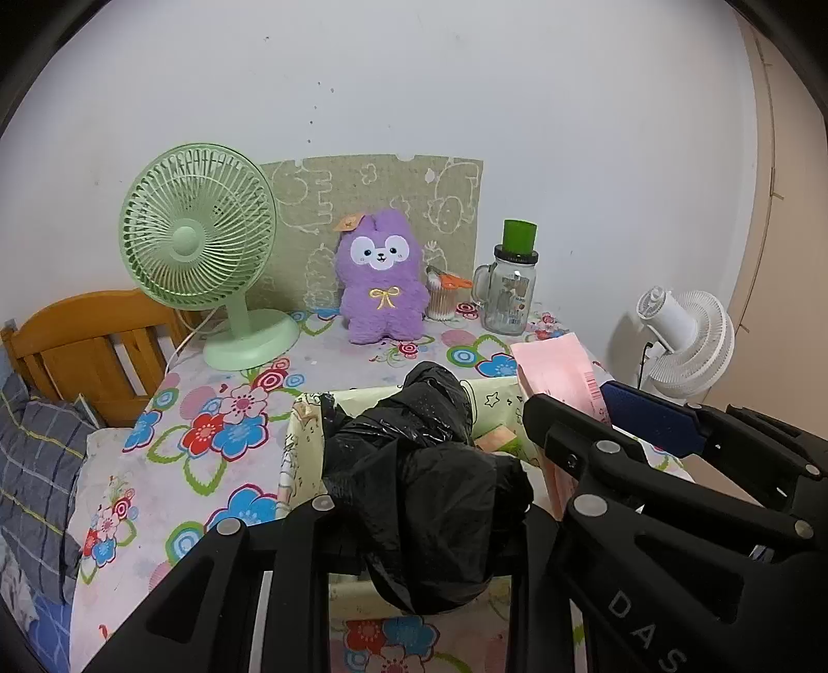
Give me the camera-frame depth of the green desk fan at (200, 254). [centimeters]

About 28.3cm

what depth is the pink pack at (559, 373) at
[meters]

About 0.125m

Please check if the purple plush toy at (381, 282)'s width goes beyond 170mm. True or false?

False

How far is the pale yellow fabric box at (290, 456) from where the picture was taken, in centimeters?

About 18.9cm

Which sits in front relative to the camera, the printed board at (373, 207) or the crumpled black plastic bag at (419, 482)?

The crumpled black plastic bag

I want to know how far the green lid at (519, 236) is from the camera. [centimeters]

About 43.8cm

